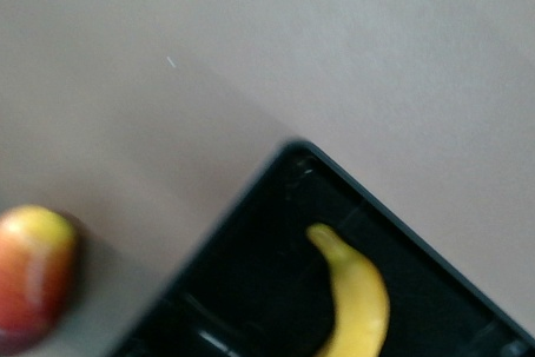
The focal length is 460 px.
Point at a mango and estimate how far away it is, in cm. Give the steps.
Position in the image: (19, 277)
Edges: (2, 355), (39, 207)
Span in the image = sqrt((39 - 2)^2 + (355 - 207)^2) = 153 px
True span ≈ 11.3 cm
Distance = focal length * true span / span in the image = 460 * 11.3 / 153 = 34.0 cm
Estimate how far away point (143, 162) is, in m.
0.347
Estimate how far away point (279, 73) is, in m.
0.327
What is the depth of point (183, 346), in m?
0.381
